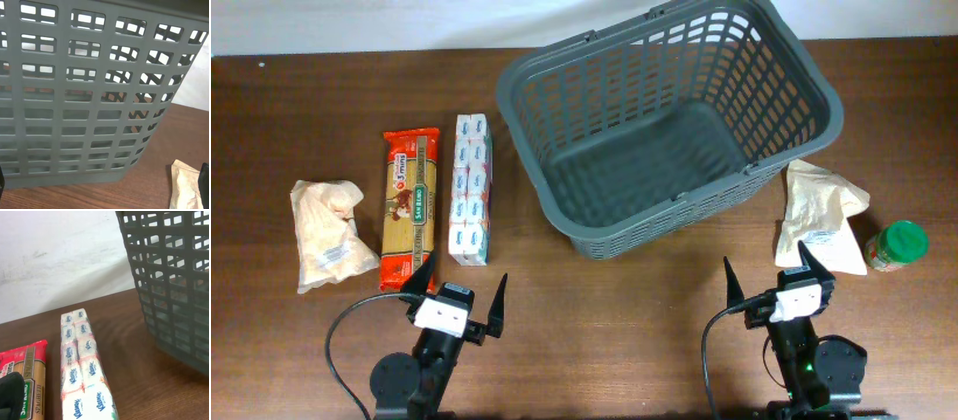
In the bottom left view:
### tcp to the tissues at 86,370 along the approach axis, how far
Approx. 12.2 cm

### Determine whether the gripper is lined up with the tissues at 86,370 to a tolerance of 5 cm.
No

